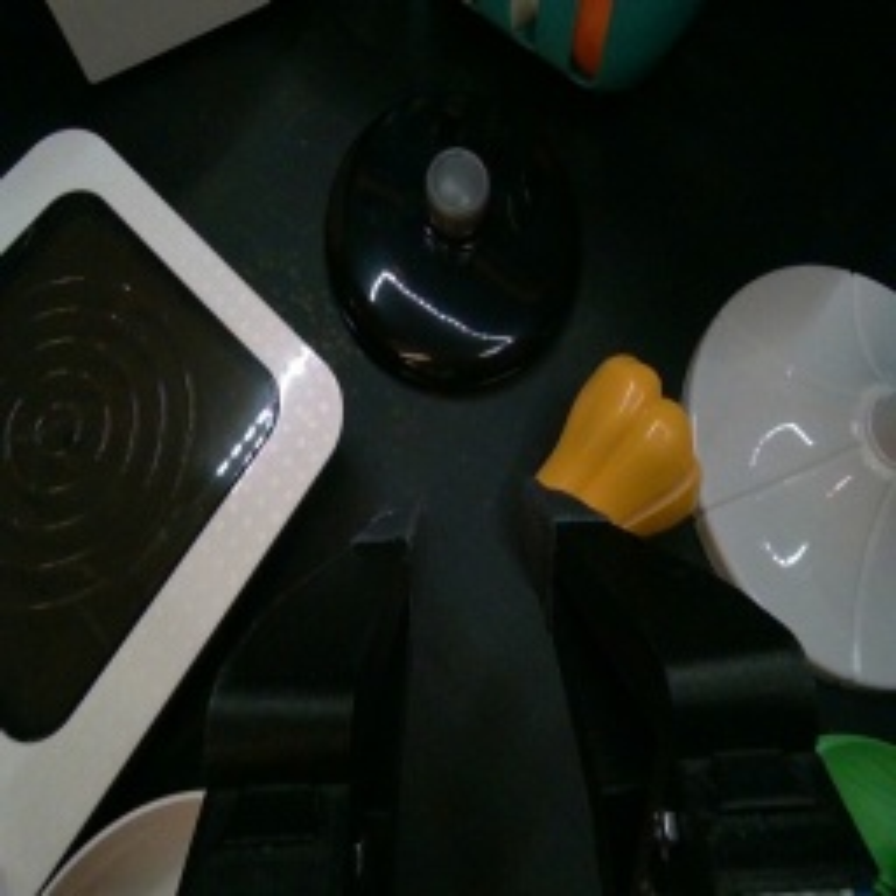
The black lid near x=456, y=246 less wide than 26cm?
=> Yes.
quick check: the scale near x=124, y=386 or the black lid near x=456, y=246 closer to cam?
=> The scale.
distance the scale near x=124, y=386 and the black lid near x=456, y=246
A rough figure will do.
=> 13cm.
